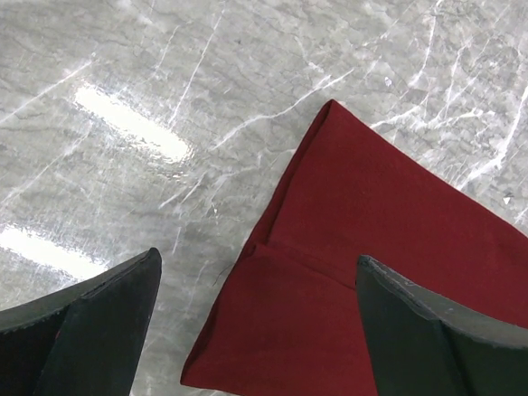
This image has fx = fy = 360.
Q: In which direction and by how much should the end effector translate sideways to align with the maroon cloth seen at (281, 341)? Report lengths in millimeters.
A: 14 mm right
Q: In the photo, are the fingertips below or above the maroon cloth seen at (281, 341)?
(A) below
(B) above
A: (B) above
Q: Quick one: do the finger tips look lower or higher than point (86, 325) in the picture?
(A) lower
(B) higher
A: (B) higher
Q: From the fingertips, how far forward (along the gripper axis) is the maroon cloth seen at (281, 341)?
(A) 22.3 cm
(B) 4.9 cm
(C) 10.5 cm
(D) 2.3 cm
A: (D) 2.3 cm
